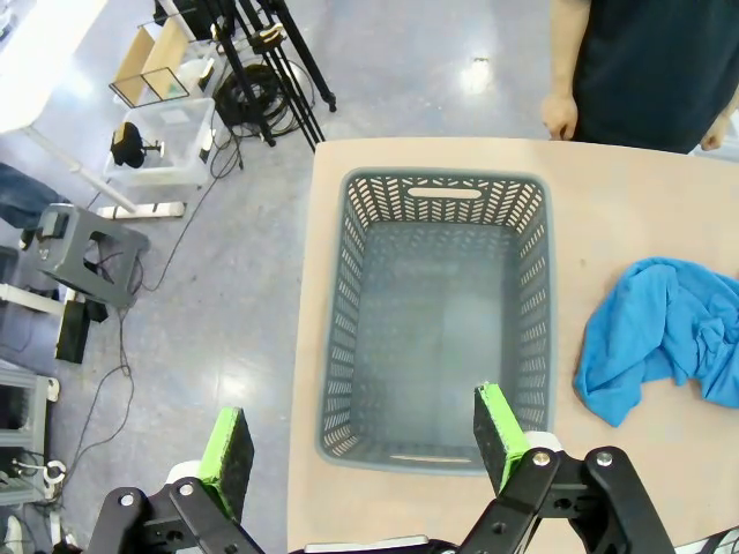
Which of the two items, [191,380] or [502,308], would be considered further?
[191,380]

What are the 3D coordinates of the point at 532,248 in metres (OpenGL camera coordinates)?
(0.186, 0.038, -0.449)

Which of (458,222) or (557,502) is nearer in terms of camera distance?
(557,502)

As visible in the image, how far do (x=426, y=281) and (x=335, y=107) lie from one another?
1355mm

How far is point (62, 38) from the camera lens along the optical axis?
33.00 inches

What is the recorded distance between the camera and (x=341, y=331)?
1.448 ft

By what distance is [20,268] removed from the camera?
5.798 feet

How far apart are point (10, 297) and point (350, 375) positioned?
1.629 meters

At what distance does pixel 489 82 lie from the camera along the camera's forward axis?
62.44 inches

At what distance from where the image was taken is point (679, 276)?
0.451 meters

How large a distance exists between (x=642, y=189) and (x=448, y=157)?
0.980 feet

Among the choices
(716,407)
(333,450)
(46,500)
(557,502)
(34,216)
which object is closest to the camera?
(557,502)

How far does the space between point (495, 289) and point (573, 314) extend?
0.108m

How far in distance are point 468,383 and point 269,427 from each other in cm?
106.8

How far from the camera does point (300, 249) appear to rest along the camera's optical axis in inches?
59.46

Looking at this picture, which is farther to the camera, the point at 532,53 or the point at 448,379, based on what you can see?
the point at 532,53

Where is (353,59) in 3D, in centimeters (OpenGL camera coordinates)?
(-6.7, 101.3, -171.6)

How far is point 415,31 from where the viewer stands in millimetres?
1718

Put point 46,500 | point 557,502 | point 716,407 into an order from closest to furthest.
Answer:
point 557,502
point 716,407
point 46,500

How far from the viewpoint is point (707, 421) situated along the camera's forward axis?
0.418 meters

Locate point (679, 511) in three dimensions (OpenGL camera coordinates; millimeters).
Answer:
(428, -317, -393)

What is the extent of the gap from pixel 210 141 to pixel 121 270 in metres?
0.654

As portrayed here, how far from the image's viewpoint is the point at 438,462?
1.275 feet
